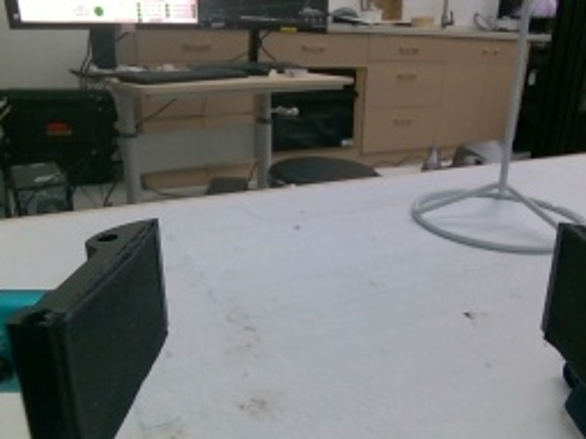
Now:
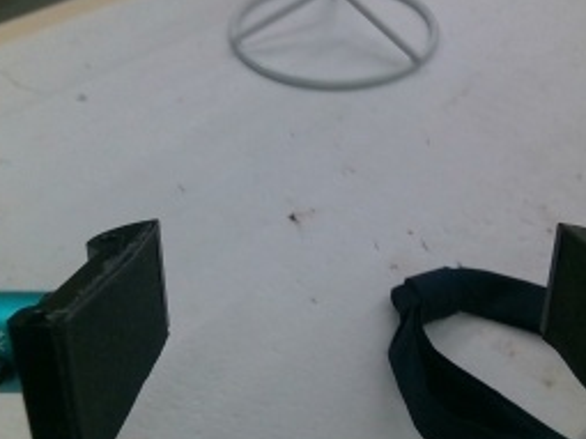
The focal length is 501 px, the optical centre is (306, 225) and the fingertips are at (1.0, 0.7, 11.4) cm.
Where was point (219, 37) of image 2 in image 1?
[403, 212]
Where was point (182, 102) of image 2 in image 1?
[374, 240]
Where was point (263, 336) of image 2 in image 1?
[442, 379]
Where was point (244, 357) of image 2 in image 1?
[426, 388]
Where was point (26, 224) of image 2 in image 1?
[251, 282]
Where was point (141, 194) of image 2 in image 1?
[340, 282]
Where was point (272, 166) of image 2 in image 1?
[448, 284]
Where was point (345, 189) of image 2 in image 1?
[514, 306]
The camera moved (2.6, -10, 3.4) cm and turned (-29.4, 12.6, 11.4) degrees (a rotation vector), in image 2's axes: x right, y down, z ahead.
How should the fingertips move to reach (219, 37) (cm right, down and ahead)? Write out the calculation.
Same point in image 1: (403, 212)
Lens distortion: small
Without the rotation = (403, 212) rotated by (29.4, -12.6, -11.4) degrees = (263, -82)
Parallax in y = -82 - 37 = -119 px
Pixels from centre = -82 - 225 = -307 px
Depth = (focal length * move down - pixels from centre * move ahead) / parallax = (501 * (-10) - (-307) * 3.4) / (-119) = (-5010 - (-1043.8)) / (-119) = -3966.2 / (-119) = 33.3 cm
Right of the camera = (x - centre x) * depth / focal length = (219 - 306) * 33.3 / 501 = -5.8 cm
Down from the camera = (y - centre y) * depth / focal length = (37 - 225) * 33.3 / 501 = -12.5 cm
Offset = (right, down, depth) - fingertips = (-5.8, -12.5, 33.3) - (1.0, 0.7, 11.4) = (-6.8, -13.2, 21.9) cm
Between the fingers? no
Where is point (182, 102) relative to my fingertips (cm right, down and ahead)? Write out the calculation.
Same point in image 1: (374, 240)
Lens distortion: small
Without the rotation = (374, 240) rotated by (29.4, -12.6, -11.4) degrees = (236, -41)
Parallax in y = -41 - 102 = -143 px
Pixels from centre = -41 - 225 = -266 px
Depth = (focal length * move down - pixels from centre * move ahead) / parallax = (501 * (-10) - (-266) * 3.4) / (-143) = (-5010 - (-904.4)) / (-143) = -4105.6 / (-143) = 28.7 cm
Right of the camera = (x - centre x) * depth / focal length = (182 - 306) * 28.7 / 501 = -7.1 cm
Down from the camera = (y - centre y) * depth / focal length = (102 - 225) * 28.7 / 501 = -7.0 cm
Offset = (right, down, depth) - fingertips = (-7.1, -7.0, 28.7) - (1.0, 0.7, 11.4) = (-8.1, -7.7, 17.3) cm
Between the fingers? no
